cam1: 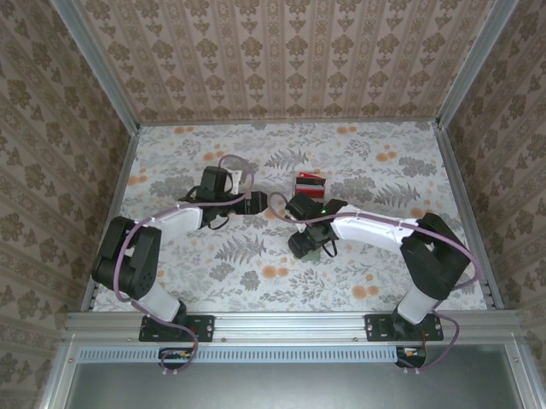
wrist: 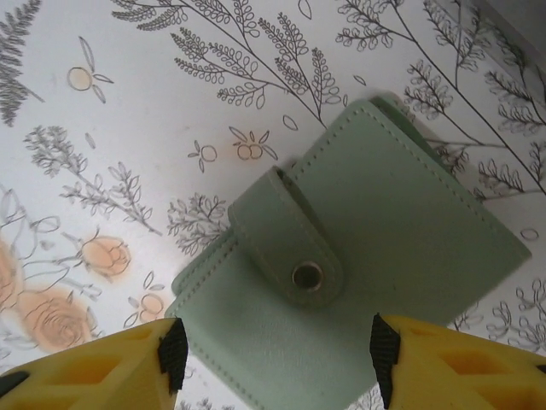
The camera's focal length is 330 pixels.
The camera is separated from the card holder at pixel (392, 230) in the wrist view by 0.11 m.
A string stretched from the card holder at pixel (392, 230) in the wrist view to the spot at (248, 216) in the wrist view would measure 0.05 m.
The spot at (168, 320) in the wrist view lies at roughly 0.09 m from the camera.
